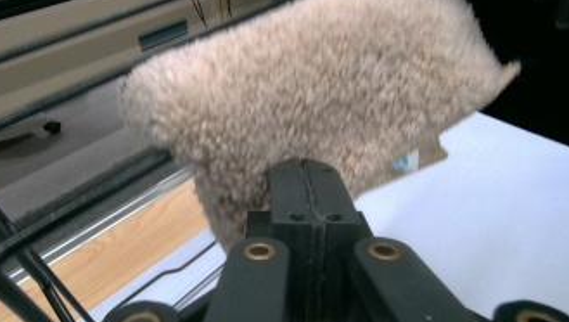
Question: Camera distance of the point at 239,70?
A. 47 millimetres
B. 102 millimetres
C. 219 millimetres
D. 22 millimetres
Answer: B

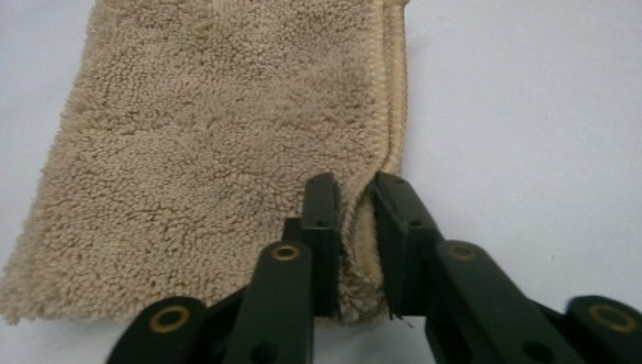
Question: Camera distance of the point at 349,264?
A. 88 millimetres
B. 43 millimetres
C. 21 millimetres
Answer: A

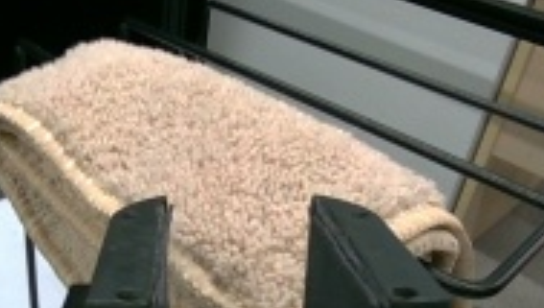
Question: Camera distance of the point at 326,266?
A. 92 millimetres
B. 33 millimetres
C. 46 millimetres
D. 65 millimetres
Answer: A

